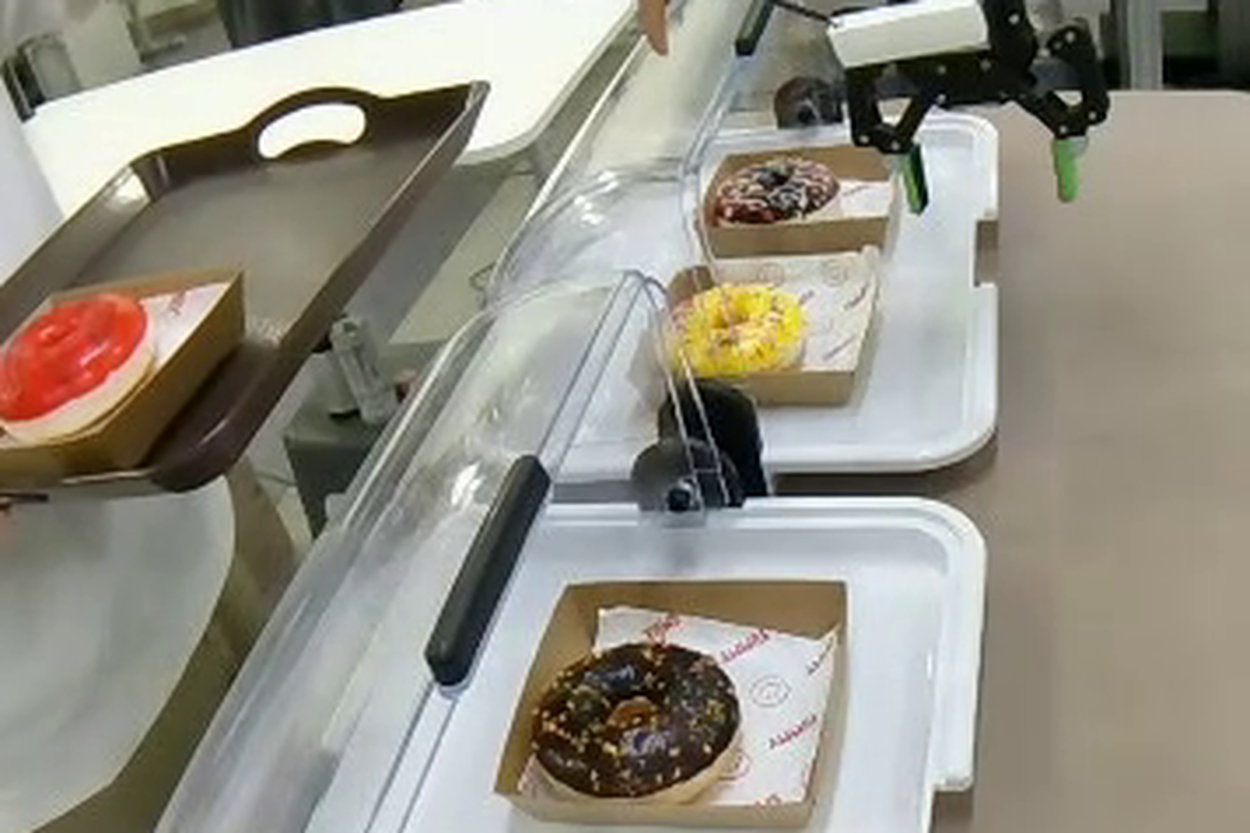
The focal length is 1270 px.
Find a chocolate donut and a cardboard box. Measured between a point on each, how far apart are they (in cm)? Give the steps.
Chocolate donut: pixel (642, 722), depth ≈ 55.3 cm
Cardboard box: pixel (782, 603), depth ≈ 60.4 cm
Offset across the image ≈ 8.1 cm
Depth offset = 60.4 − 55.3 = 5.1 cm
Total distance = √(offset across the image² + depth offset²) = √(8.1² + 5.1²) = 9.6 cm
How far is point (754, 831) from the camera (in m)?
0.53
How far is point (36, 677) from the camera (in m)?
0.70
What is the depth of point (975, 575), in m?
0.59
